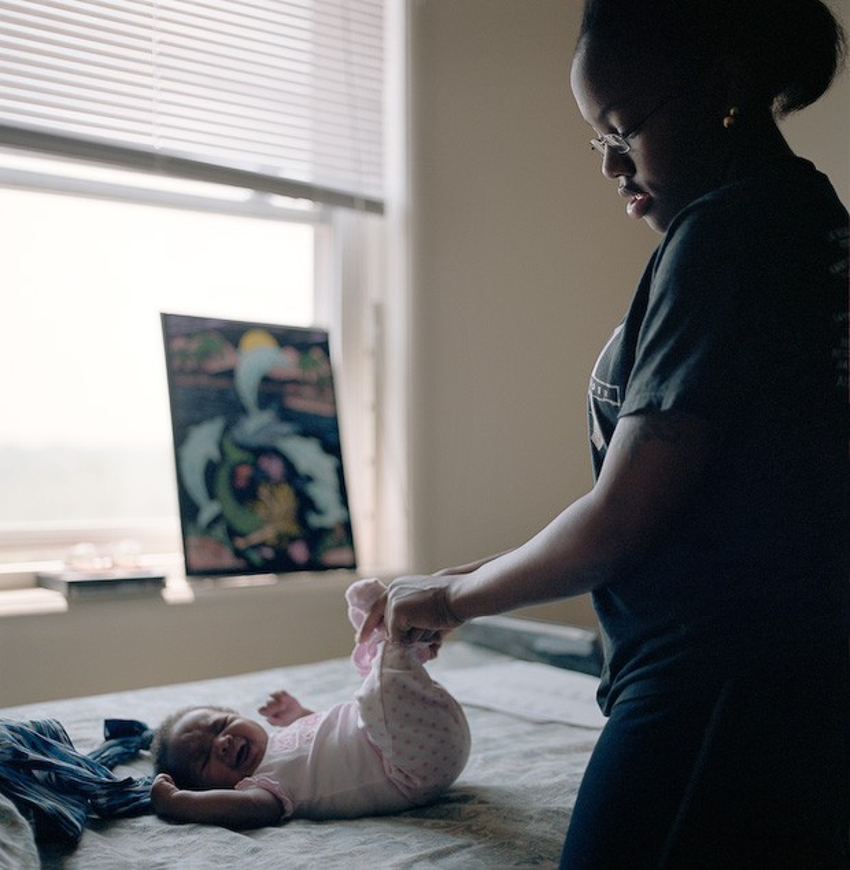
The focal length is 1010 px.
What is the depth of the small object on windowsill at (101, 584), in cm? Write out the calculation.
Endpoints: (37, 586), (165, 585)
True size ≈ 30.8 cm
Size in the image = √((165 - 37)² + (586 - 585)²) = 128 px
Distance = focal length × true size / size in the image = 1010 × 30.8 / 128 = 243.0 cm
